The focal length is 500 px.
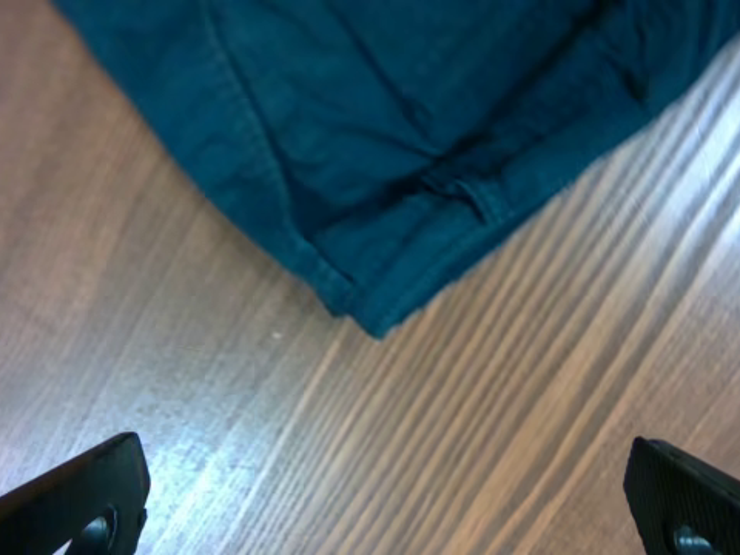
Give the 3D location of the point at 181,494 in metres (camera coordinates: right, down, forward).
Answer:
(-0.102, 0.117, 0.275)

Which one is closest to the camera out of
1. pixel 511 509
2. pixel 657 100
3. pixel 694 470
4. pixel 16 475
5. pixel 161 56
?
pixel 694 470

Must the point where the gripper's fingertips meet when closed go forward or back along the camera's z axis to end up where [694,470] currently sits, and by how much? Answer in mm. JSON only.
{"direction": "back", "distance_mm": 21}

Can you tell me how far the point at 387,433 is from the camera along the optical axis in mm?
260

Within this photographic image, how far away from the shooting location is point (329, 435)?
26.3cm

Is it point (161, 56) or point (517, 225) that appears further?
point (161, 56)

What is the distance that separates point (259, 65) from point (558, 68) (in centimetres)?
13.0

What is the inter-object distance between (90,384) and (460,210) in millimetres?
216

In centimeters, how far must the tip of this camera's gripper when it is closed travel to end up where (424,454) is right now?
17.7

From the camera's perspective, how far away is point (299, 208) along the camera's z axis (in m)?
0.218

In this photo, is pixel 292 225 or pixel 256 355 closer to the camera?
pixel 292 225

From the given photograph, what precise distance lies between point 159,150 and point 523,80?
17.3 cm

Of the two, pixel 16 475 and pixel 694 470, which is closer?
pixel 694 470

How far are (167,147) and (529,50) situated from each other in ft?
0.556

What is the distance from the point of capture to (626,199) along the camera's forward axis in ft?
0.762

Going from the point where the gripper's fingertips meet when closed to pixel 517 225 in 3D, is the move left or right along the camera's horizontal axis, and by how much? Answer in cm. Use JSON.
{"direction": "right", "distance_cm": 5.6}

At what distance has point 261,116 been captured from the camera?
22.8cm

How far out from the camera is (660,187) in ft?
0.755

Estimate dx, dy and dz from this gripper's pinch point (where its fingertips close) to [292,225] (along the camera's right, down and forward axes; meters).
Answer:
(-0.037, -0.056, 0.117)

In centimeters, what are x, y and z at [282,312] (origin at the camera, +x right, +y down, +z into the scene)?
(-4.3, 1.7, 25.5)

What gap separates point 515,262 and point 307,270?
10.3 centimetres

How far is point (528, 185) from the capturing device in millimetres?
186

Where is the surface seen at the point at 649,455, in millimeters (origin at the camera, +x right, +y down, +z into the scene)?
(49, 31, 85)

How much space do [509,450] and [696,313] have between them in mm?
116

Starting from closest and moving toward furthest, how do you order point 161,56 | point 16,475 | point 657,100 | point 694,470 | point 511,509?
point 694,470 < point 657,100 < point 161,56 < point 511,509 < point 16,475

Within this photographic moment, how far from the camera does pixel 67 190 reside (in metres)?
0.255

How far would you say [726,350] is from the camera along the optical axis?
0.783 ft
